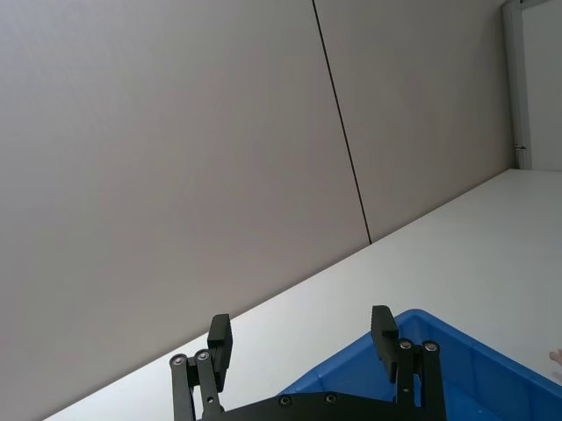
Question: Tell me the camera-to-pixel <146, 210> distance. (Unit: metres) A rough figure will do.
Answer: 0.46 metres

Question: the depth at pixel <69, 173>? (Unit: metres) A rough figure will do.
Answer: 0.42 metres

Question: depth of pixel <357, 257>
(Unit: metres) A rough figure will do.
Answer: 0.61 metres

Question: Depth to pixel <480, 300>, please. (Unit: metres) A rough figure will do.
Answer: 0.44 metres

